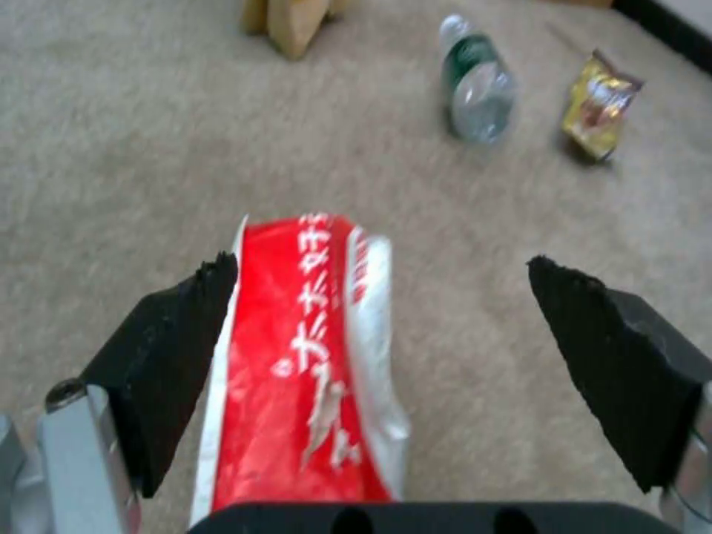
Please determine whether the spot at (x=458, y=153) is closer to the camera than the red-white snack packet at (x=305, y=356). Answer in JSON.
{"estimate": false}

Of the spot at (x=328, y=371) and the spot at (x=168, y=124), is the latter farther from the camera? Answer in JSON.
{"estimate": true}

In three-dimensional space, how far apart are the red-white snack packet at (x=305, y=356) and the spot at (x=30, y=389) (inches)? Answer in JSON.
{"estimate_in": 4.7}

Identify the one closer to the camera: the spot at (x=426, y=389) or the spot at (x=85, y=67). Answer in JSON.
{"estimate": "spot at (x=426, y=389)"}

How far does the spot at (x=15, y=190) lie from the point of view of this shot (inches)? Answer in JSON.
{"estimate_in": 8.0}

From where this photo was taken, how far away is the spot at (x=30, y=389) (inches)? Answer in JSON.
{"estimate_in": 6.1}

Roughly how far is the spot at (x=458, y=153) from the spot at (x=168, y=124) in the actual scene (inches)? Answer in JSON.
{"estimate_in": 9.5}

